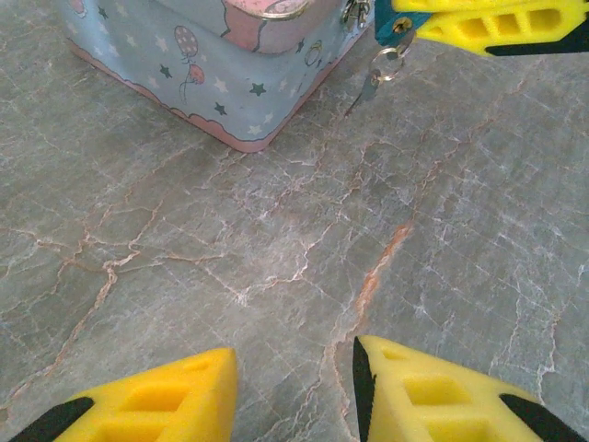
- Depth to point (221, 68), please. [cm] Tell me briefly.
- Around 14.3cm.
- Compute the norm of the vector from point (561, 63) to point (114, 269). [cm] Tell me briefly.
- Estimated: 34.2cm.
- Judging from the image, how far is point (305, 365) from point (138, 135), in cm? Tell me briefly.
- My estimate is 13.1cm.
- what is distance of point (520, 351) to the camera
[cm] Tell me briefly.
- Its depth is about 15.9cm.
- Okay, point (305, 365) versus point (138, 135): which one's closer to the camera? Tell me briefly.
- Point (305, 365), I think.
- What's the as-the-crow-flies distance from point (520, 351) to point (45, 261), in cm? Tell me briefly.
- My estimate is 20.3cm.
